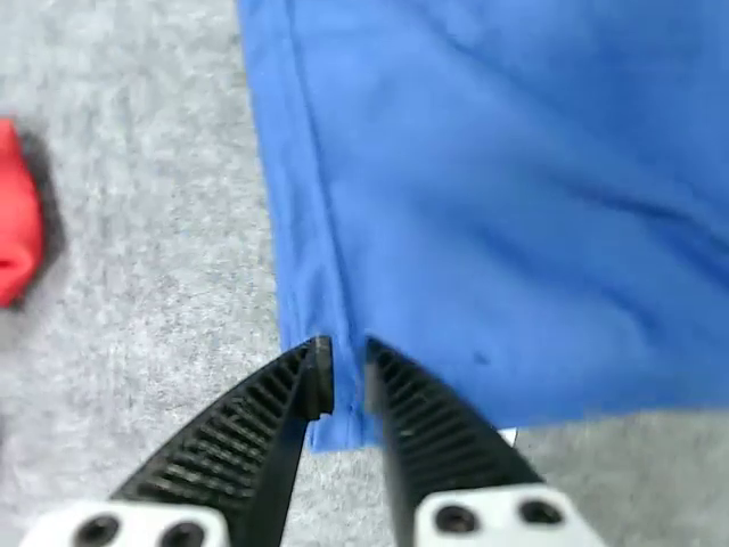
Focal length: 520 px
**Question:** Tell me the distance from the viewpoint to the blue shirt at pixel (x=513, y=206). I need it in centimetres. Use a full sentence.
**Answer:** The distance between the lens and the blue shirt at pixel (x=513, y=206) is 18.3 centimetres.

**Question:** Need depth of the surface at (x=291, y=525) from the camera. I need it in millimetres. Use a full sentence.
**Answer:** The estimated depth of the surface at (x=291, y=525) from the camera is 205 millimetres.

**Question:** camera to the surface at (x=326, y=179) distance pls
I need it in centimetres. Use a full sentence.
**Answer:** The estimated depth of the surface at (x=326, y=179) from the camera is 18.4 centimetres.

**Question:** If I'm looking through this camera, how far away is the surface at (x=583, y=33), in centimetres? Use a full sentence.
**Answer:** From the viewpoint of this photo, the surface at (x=583, y=33) is 17.7 centimetres away.

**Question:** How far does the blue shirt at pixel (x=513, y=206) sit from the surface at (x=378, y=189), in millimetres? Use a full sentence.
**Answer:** The direct distance between the surface at (x=378, y=189) and the blue shirt at pixel (x=513, y=206) works out to 48 millimetres.

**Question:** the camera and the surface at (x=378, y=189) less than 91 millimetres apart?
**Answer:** No

